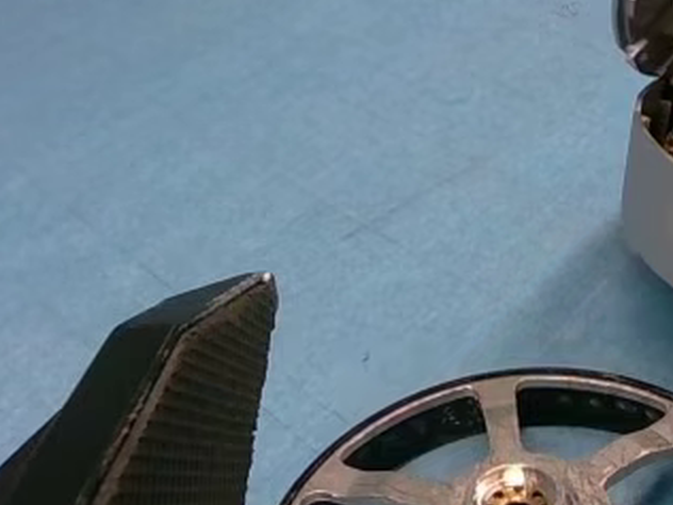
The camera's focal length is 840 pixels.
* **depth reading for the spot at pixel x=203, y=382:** 85 millimeters
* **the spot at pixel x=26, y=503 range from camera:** 69 millimeters
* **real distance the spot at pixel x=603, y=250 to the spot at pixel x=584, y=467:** 80 millimeters
